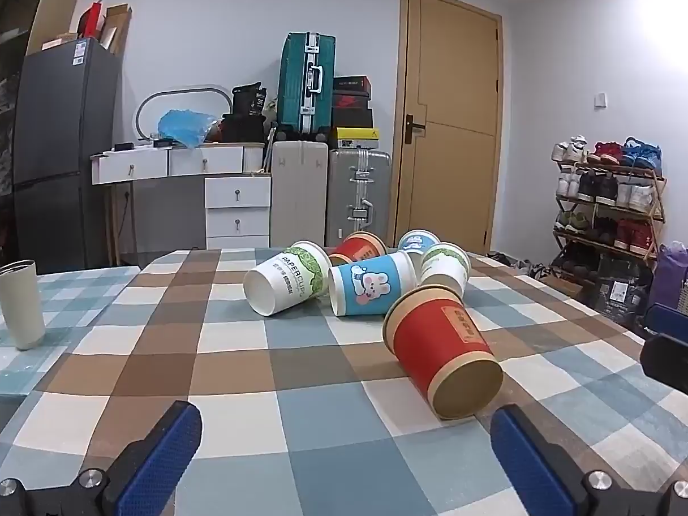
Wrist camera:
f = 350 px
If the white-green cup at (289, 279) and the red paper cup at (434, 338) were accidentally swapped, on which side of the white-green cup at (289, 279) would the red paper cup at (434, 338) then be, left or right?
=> left
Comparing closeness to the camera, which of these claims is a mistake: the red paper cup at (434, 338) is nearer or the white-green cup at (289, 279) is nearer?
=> the white-green cup is nearer
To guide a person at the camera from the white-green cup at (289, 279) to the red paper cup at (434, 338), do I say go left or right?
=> right
